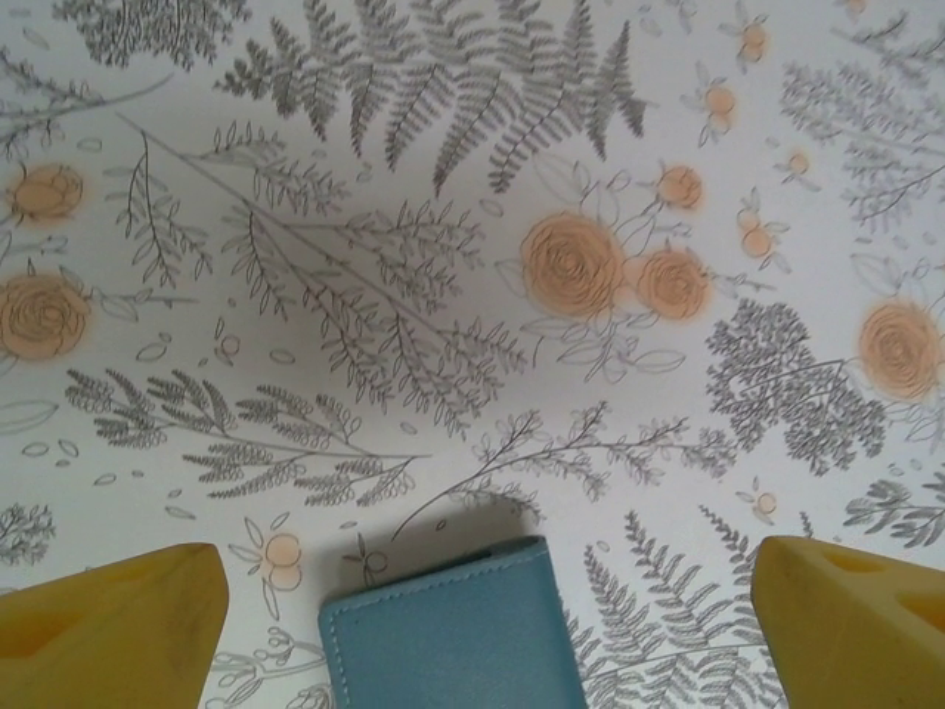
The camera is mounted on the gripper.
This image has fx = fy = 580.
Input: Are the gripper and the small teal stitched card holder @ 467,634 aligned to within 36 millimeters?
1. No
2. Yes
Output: 1
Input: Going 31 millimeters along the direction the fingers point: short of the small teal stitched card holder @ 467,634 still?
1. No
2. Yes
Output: 2
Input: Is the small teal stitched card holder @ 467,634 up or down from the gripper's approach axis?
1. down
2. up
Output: 1
